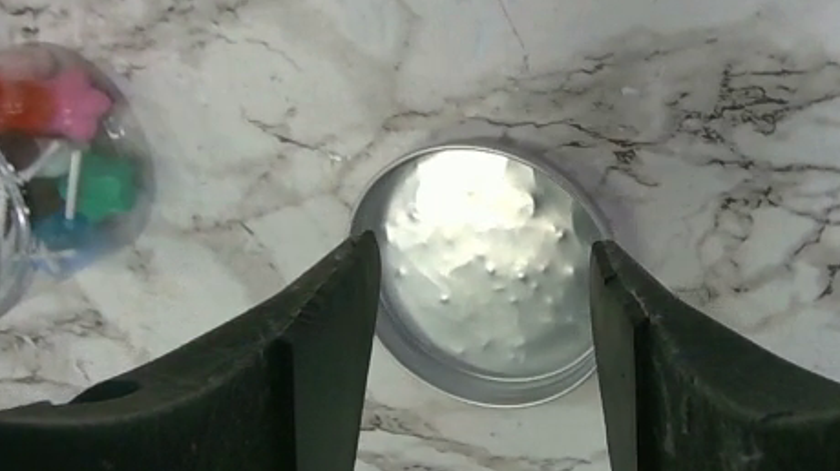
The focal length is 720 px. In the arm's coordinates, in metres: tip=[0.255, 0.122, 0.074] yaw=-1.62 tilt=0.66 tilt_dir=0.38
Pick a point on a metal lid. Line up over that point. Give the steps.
Metal lid: pixel (486, 234)
Going straight down, the gripper lands at: (553, 179)
Gap right in the image ≈ -0.022 m
Gap up in the image ≈ -0.020 m
Image right, in the arm's axes = (cos(yaw), sin(yaw)) = (cos(-1.62), sin(-1.62)) = (-0.049, -0.999)
Image up, in the arm's axes = (-sin(yaw), cos(yaw)) = (0.999, -0.049)
Move = gap right * image right + gap up * image up = -0.022 * (-0.049, -0.999) + (-0.020) * (0.999, -0.049) = (-0.019, 0.023) m
Goal = tip + move = (0.255, 0.122) + (-0.019, 0.023) = (0.236, 0.145) m
Distance to move = sqrt((-0.019)^2 + 0.023^2) = 0.030 m
Lined up before moving (within 0.02 m)? 0.030 >= 0.02, so no
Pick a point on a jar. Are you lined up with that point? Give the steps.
Jar: pixel (39, 177)
Going straight down, the gripper lands at: (553, 179)
Gap right in the image ≈ -0.157 m
Gap up in the image ≈ -0.002 m
Image right, in the arm's axes = (cos(yaw), sin(yaw)) = (cos(-1.62), sin(-1.62)) = (-0.049, -0.999)
Image up, in the arm's axes = (-sin(yaw), cos(yaw)) = (0.999, -0.049)
Move = gap right * image right + gap up * image up = -0.157 * (-0.049, -0.999) + (-0.002) * (0.999, -0.049) = (0.006, 0.157) m
Goal = tip + move = (0.255, 0.122) + (0.006, 0.157) = (0.261, 0.279) m
Distance to move = sqrt(0.006^2 + 0.157^2) = 0.157 m
Lined up (within 0.02 m)? 0.157 >= 0.02, so no
